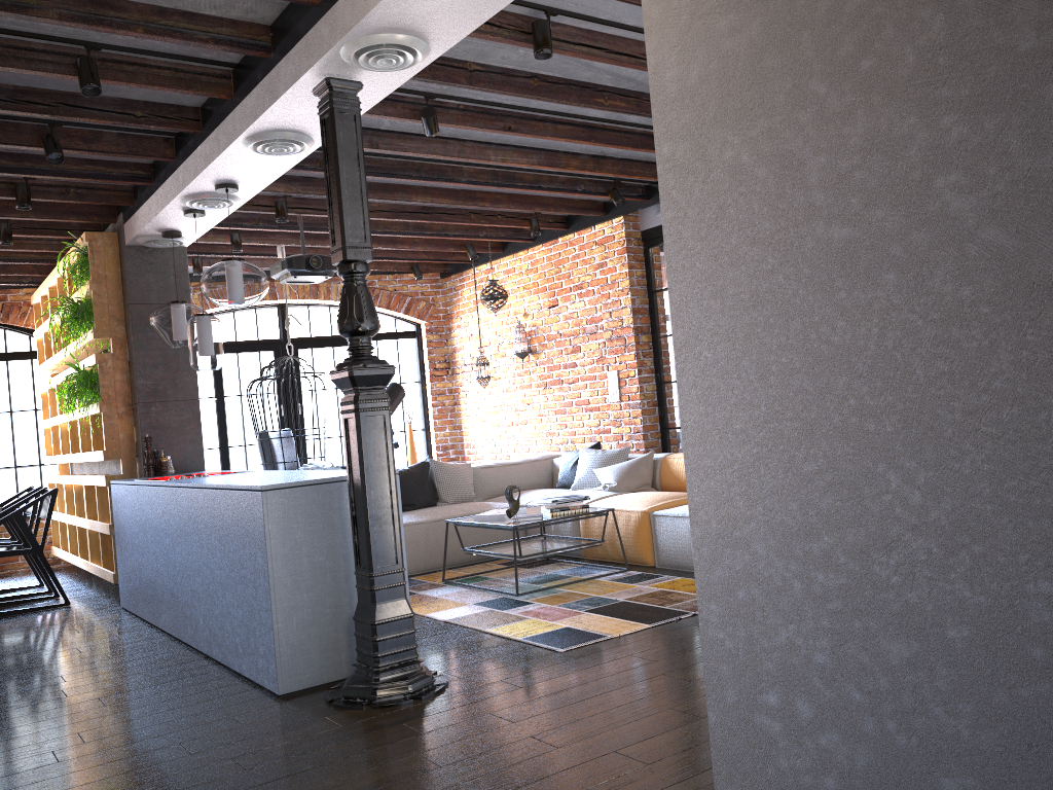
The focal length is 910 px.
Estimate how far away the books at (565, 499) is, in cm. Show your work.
Opposite edges: (540, 501), (589, 497)
True span ≈ 30.5 cm
Span in pixels = sqrt((589 - 540)^2 + (501 - 497)^2) = 49 px
Depth = focal length * true span / span in pixels = 910 * 30.5 / 49 = 566.4 cm
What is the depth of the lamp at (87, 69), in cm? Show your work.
Opposite edges: (86, 47), (96, 97)
True span ≈ 21.1 cm
Span in pixels = sqrt((96 - 86)^2 + (97 - 47)^2) = 51 px
Depth = focal length * true span / span in pixels = 910 * 21.1 / 51 = 376.5 cm
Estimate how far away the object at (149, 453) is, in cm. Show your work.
Opposite edges: (149, 434), (150, 477)
True span ≈ 28.4 cm
Span in pixels = sqrt((150 - 149)^2 + (477 - 434)^2) = 43 px
Depth = focal length * true span / span in pixels = 910 * 28.4 / 43 = 601.0 cm
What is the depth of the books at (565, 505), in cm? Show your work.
Opposite edges: (544, 506), (585, 503)
True span ≈ 25.2 cm
Span in pixels = sqrt((585 - 544)^2 + (506 - 503)^2) = 41 px
Depth = focal length * true span / span in pixels = 910 * 25.2 / 41 = 559.3 cm
